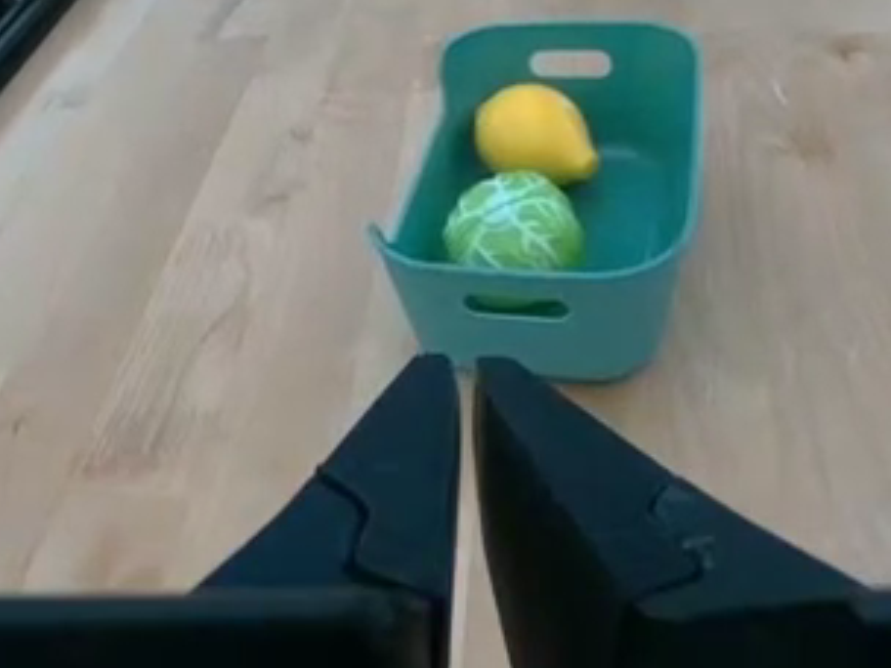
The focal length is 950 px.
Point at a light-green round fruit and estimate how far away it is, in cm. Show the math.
Location: (514, 229)
Edges: (446, 221), (578, 221)
Apparent size = 578 - 446 = 132 px
Actual size ≈ 4.6 cm
Distance from the camera = focal length · actual size / apparent size = 950 · 4.6 / 132 = 33.1 cm
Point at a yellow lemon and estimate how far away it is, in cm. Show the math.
Location: (529, 124)
Edges: (476, 133), (587, 133)
Apparent size = 587 - 476 = 111 px
Actual size ≈ 4.4 cm
Distance from the camera = focal length · actual size / apparent size = 950 · 4.4 / 111 = 37.7 cm
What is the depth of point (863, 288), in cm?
33.5
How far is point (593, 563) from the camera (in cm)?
6.5
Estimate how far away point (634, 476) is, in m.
0.075
